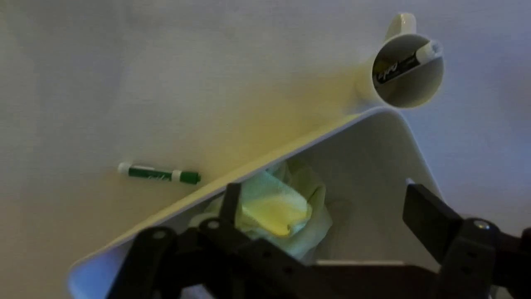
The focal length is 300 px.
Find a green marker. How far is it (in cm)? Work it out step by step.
Pixel: (155, 172)
Edge pixels: (117, 168), (200, 178)
Apparent size = √((200 − 117)² + (178 − 168)²) = 84 px
True size ≈ 13.0 cm
Depth = focal length × true size ÷ apparent size = 300 × 13.0 ÷ 84 = 46.4 cm
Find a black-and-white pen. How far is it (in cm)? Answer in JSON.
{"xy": [408, 63], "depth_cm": 35.5}
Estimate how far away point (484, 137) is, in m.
0.44
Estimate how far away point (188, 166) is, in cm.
46.3
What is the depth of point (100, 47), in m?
0.44
